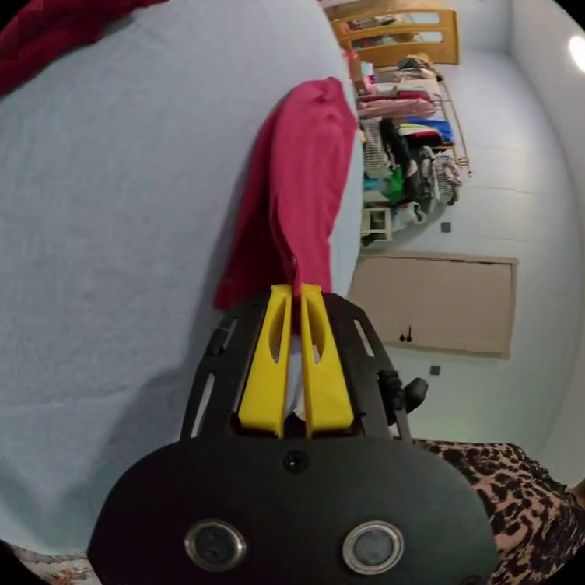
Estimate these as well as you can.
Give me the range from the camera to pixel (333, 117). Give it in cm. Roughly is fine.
35 centimeters
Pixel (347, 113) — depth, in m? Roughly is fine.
0.40 meters
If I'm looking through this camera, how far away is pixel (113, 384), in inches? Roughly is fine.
4 inches
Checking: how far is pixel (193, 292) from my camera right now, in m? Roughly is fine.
0.17 meters
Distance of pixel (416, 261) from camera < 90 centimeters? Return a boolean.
false
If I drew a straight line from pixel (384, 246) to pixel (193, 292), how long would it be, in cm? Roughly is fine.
221 centimeters
